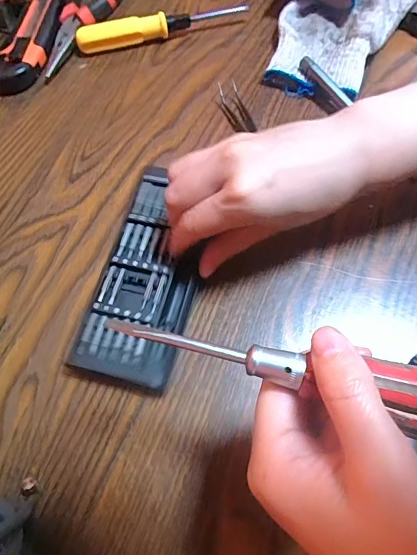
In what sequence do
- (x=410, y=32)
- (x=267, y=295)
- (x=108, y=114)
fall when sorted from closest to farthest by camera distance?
(x=267, y=295) → (x=108, y=114) → (x=410, y=32)

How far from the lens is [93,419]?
0.241 meters

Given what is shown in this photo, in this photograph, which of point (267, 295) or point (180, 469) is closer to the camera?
point (180, 469)

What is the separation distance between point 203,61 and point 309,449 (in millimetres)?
355

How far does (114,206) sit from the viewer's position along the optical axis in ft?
1.028

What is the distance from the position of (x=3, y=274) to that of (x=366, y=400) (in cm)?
25.4

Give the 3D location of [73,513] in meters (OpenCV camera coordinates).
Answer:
(-0.074, 0.128, 0.217)

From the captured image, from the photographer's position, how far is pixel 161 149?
1.103ft

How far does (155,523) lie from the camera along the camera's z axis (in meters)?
0.215

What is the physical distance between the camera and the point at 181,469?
22.7 cm

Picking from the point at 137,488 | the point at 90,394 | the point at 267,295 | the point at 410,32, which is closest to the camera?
the point at 137,488

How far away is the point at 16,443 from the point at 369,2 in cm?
43.9

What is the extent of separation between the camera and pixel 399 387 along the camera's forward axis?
0.141m

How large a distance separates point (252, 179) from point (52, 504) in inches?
8.06

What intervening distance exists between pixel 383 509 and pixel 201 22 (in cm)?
42.2

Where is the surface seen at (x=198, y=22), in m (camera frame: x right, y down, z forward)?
(-0.009, -0.239, 0.398)

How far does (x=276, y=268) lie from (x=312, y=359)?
143 mm

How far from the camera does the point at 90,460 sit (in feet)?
0.755

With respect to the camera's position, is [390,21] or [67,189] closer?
[67,189]

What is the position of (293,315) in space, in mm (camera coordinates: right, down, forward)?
(56, 25, 267)

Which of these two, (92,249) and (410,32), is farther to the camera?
(410,32)

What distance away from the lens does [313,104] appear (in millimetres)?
354

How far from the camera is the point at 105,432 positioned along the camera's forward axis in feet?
0.779
